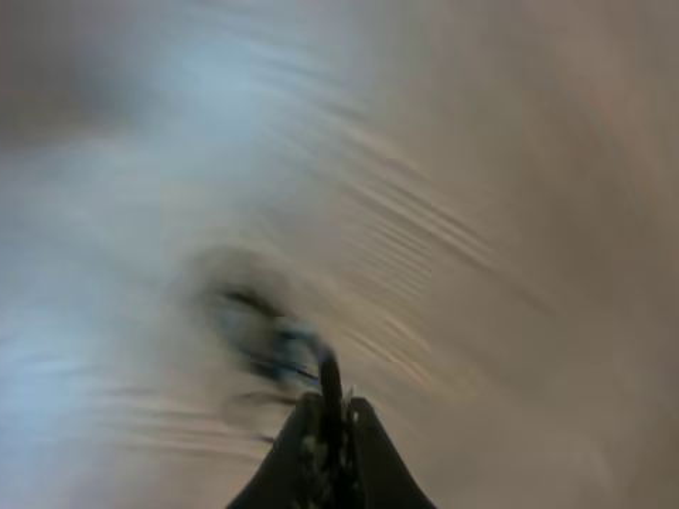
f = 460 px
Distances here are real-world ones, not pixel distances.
- Distance, point (289, 143) to point (459, 236)? No need to be exact.
- approximately 0.21 m
- Distance, point (314, 314) to point (650, 45)? No need to be exact.
- approximately 0.44 m
- Distance, point (508, 28) to point (7, 345)? No need to be exact.
- approximately 0.46 m
- Please report the distance between the lens and point (7, 345). No need to be exact.
- approximately 0.32 m
